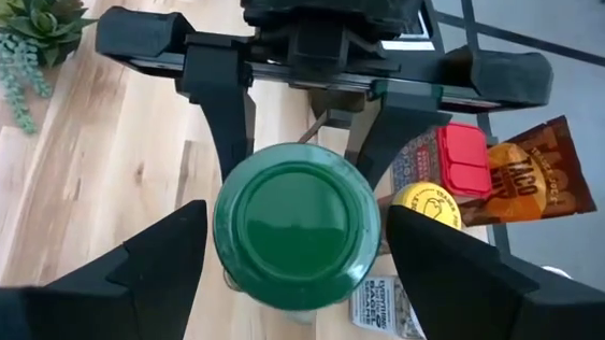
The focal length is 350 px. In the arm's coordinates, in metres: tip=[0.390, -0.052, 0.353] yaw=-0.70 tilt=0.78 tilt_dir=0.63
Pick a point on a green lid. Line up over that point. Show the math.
Green lid: pixel (298, 215)
Where the gripper would land: (300, 217)
Offset right in the image ≈ -0.007 m
Offset up in the image ≈ -0.004 m
Image right, in the arm's axes = (cos(yaw), sin(yaw)) = (cos(-0.70), sin(-0.70)) = (0.765, -0.644)
Image up, in the arm's axes = (-sin(yaw), cos(yaw)) = (0.644, 0.765)
Move = offset right * image right + offset up * image up = -0.007 * (0.765, -0.644) + (-0.004) * (0.644, 0.765) = (-0.008, 0.001) m
New position = tip + move = (0.390, -0.052) + (-0.008, 0.001) = (0.382, -0.051) m
Length of the move = sqrt((-0.008)^2 + 0.001^2) = 0.008 m
Already lined up (within 0.02 m)? 0.008 < 0.02, so yes
